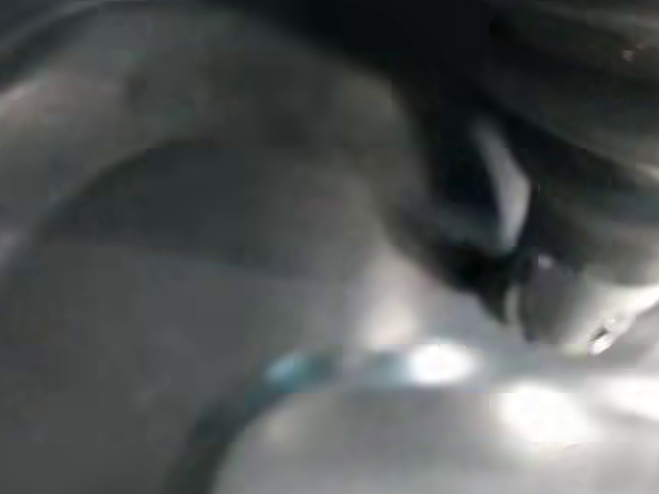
Input: What's the distance between the surface at (x=35, y=283) and the surface at (x=283, y=447)? [cm] Just the number.
Output: 5.5
Input: the depth at the surface at (x=283, y=447)? [cm] Just the number.
Output: 9.6
Input: Find the distance between the surface at (x=49, y=254) and the surface at (x=358, y=89). [cm] Just the number.
Output: 6.0
Input: If I'm looking through this camera, how far away is the surface at (x=38, y=337)? [cm] Just the number.
Output: 8.3
Input: How far off is the surface at (x=298, y=464) from whoever took this picture? [cm] Just the number.
Output: 9.6
Input: Please tell me the depth of the surface at (x=35, y=283) as seen from the camera. [cm] Just the number.
Output: 8.2
